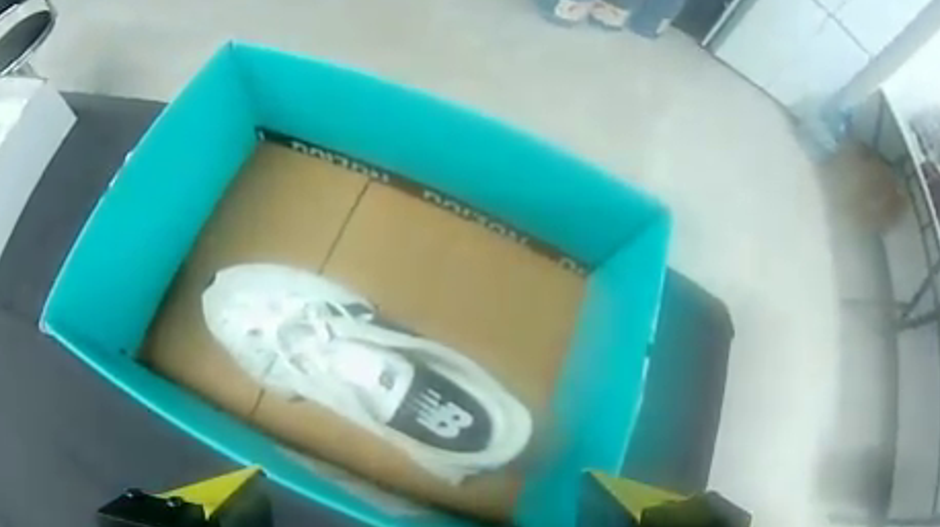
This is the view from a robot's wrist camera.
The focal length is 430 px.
Tell me how wide the white sneaker is. Roughly is fine. Don't use digits.
Answer: Three inches.
